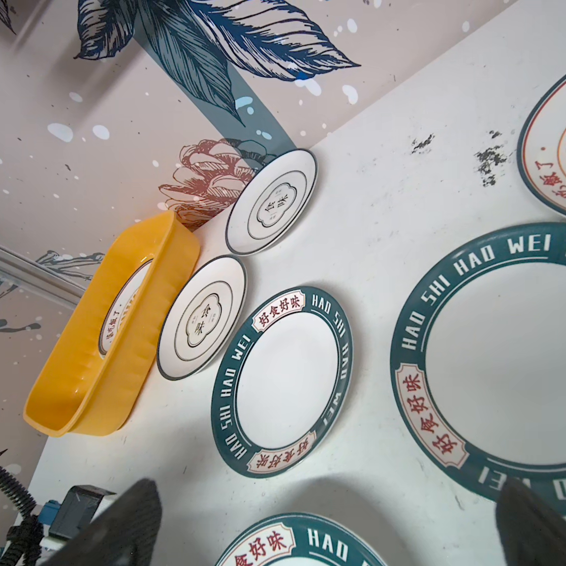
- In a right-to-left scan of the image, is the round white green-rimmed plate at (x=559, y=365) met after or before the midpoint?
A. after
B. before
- B. before
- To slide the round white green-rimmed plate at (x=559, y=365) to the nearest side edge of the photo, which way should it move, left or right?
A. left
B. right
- B. right
